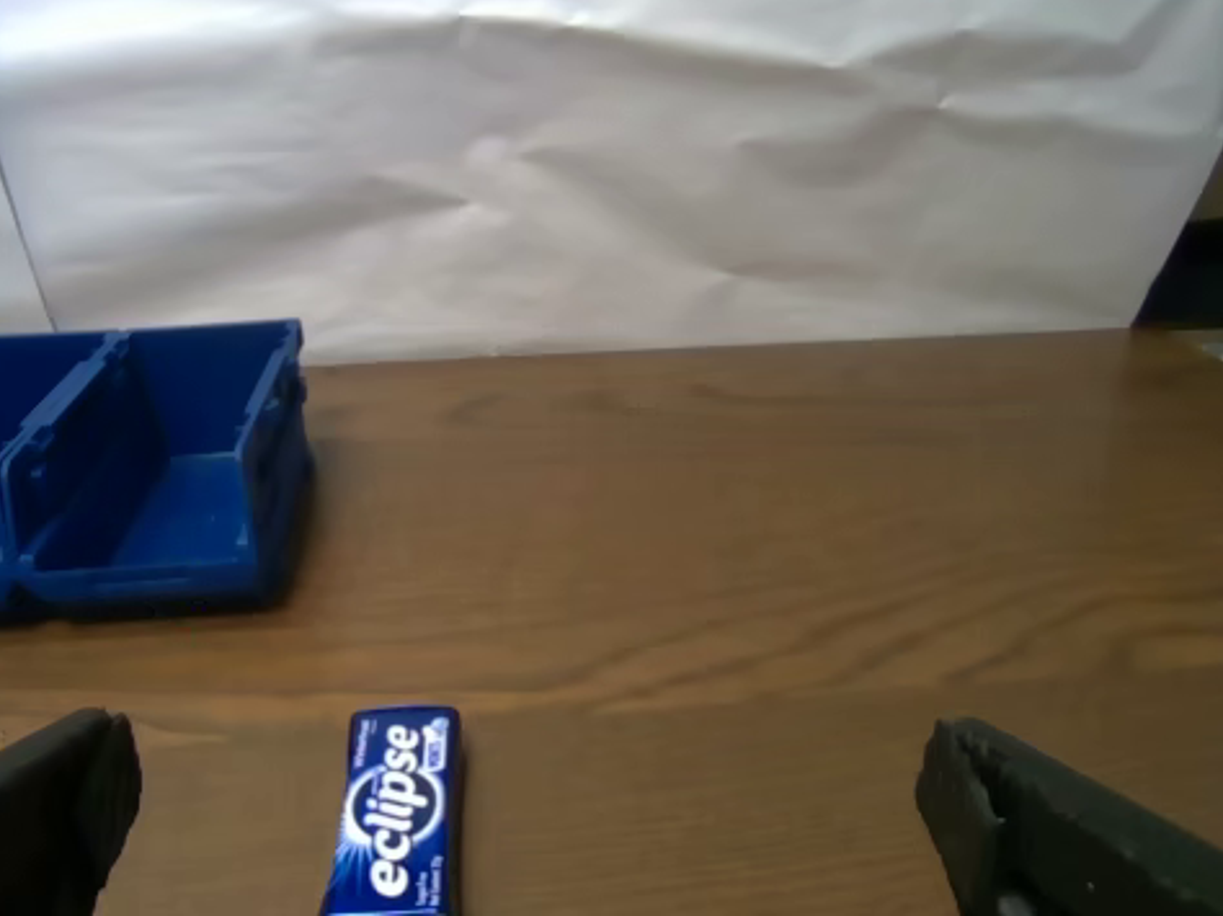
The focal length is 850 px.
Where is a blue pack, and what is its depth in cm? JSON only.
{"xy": [396, 868], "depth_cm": 24.2}
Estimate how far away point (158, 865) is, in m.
0.273
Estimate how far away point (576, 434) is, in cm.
52.3
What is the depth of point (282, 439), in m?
0.410
